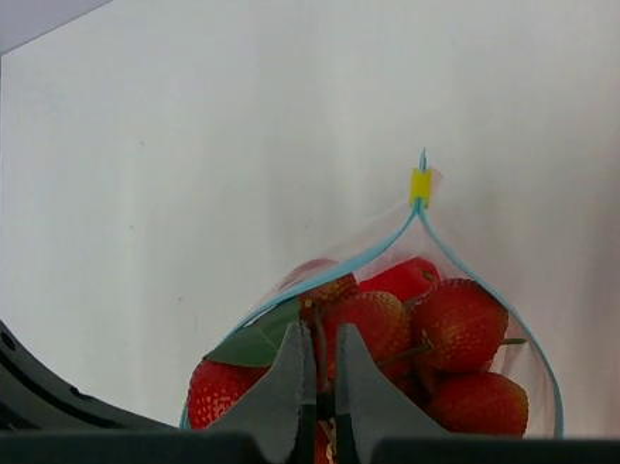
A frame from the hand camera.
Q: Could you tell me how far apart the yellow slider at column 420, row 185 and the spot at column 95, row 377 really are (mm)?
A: 412 mm
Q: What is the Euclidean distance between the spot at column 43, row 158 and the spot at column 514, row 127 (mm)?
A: 566 mm
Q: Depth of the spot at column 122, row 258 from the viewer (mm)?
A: 608 mm
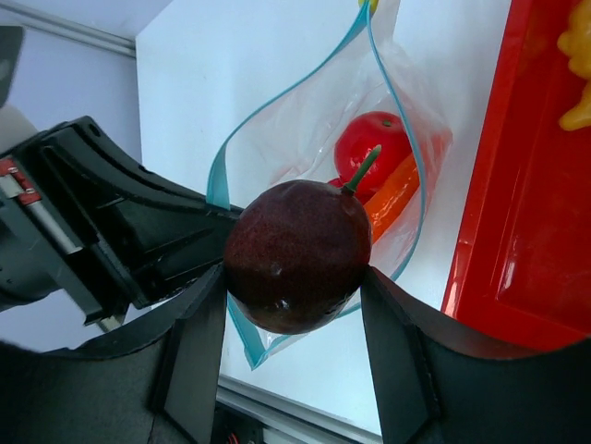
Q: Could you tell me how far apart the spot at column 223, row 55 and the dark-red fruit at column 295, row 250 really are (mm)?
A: 558 mm
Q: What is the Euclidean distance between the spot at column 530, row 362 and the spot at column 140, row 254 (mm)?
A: 194 mm
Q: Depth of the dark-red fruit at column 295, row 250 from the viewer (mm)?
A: 124 mm
